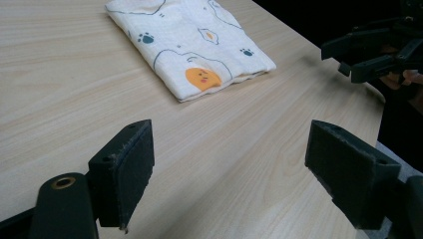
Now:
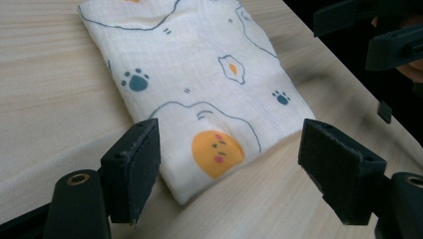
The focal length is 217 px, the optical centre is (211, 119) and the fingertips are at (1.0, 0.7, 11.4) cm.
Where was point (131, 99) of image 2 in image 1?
[144, 48]
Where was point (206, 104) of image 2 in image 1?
[192, 53]
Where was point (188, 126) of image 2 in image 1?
[182, 63]
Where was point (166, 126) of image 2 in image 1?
[167, 60]
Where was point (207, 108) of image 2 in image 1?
[193, 55]
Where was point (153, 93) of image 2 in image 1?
[157, 43]
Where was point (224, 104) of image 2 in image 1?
[205, 52]
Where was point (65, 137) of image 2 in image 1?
[108, 71]
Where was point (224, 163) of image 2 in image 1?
[208, 83]
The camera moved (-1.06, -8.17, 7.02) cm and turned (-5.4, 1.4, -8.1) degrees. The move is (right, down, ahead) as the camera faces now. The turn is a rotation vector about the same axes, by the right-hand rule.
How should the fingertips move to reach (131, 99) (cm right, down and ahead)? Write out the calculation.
Same point in image 1: (144, 48)
Lens distortion: small
With the camera's turn undone = (144, 48) rotated by (5.4, -1.4, 8.1) degrees = (148, 14)
Disparity in y = 14 - 99 = -85 px
Pixels from centre = 14 - 119 = -105 px
Depth = (focal length × move down - pixels from centre × move ahead) / disparity = (217 × (-8.17) - (-105) × 7.02) / (-85) = (-1772.89 - (-737.1)) / (-85) = -1035.79 / (-85) = 12.2 cm
Right of the camera = (x - centre x) × depth / focal length = (131 - 211) × 12.2 / 217 = -4.5 cm
Down from the camera = (y - centre y) × depth / focal length = (99 - 119) × 12.2 / 217 = -1.1 cm
Offset = (right, down, depth) - fingertips = (-4.5, -1.1, 12.2) - (1.0, 0.7, 11.4) = (-5.5, -1.8, 0.8) cm
Between the fingers? no
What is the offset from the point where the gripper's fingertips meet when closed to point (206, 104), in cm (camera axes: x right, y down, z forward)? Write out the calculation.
Same point in image 1: (192, 53)
Lens distortion: small
With the camera's turn undone = (192, 53) rotated by (5.4, -1.4, 8.1) degrees = (197, 27)
Disparity in y = 27 - 104 = -77 px
Pixels from centre = 27 - 119 = -92 px
Depth = (focal length × move down - pixels from centre × move ahead) / disparity = (217 × (-8.17) - (-92) × 7.02) / (-77) = (-1772.89 - (-645.84)) / (-77) = -1127.05 / (-77) = 14.6 cm
Right of the camera = (x - centre x) × depth / focal length = (206 - 211) × 14.6 / 217 = -0.3 cm
Down from the camera = (y - centre y) × depth / focal length = (104 - 119) × 14.6 / 217 = -1.0 cm
Offset = (right, down, depth) - fingertips = (-0.3, -1.0, 14.6) - (1.0, 0.7, 11.4) = (-1.3, -1.7, 3.2) cm
Between the fingers? no
